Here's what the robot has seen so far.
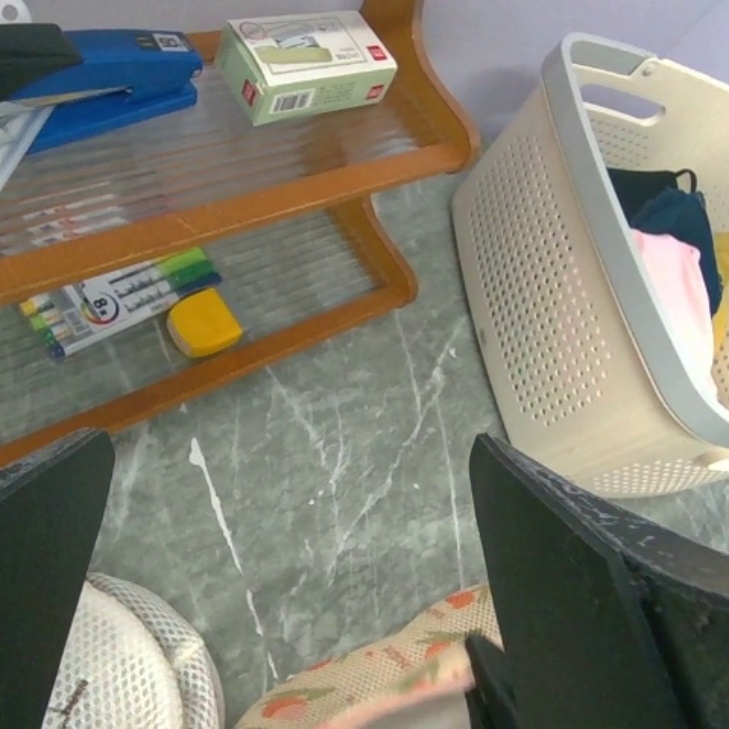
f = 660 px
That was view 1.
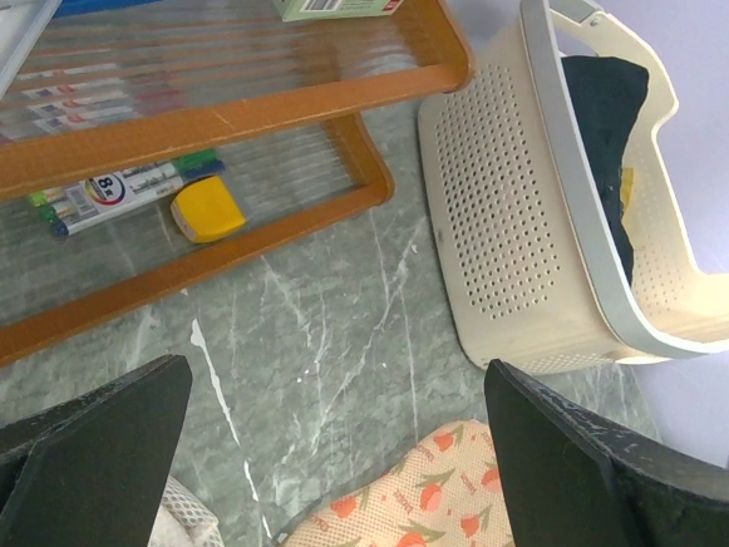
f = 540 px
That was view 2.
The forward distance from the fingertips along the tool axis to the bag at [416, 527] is 54 millimetres.
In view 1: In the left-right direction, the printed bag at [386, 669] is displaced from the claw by 50 millimetres right.
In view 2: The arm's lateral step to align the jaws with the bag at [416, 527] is 53 millimetres right.
